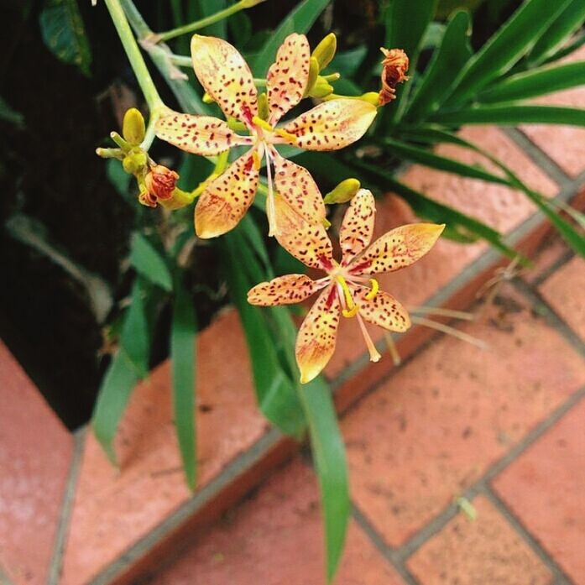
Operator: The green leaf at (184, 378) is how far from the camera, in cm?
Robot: Around 48.3cm.
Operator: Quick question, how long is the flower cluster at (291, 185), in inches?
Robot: It measures roughly 3.8in.
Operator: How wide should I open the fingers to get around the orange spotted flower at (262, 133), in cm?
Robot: My estimate is 5.4cm.
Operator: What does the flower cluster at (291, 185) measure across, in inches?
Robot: About 2.7in across.
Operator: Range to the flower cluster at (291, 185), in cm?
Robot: 32.1cm, roughly.
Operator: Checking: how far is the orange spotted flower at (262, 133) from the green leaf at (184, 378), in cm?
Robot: About 17.9cm apart.
